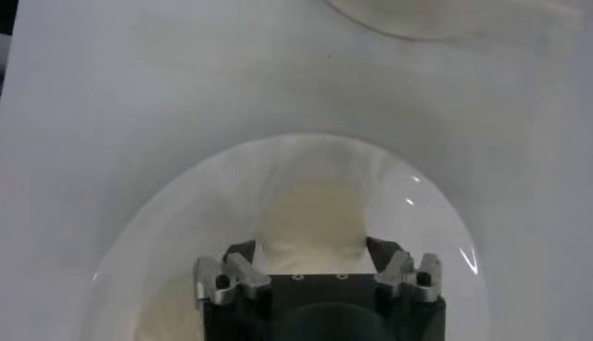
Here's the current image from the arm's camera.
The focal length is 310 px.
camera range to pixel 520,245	29.7 centimeters.
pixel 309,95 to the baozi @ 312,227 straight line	10.7 centimeters.
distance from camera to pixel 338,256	24.8 centimeters.
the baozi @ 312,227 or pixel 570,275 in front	The baozi @ 312,227.
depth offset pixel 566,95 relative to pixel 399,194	6.1 centimeters.
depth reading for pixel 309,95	25.2 centimeters.
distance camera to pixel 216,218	22.5 centimeters.
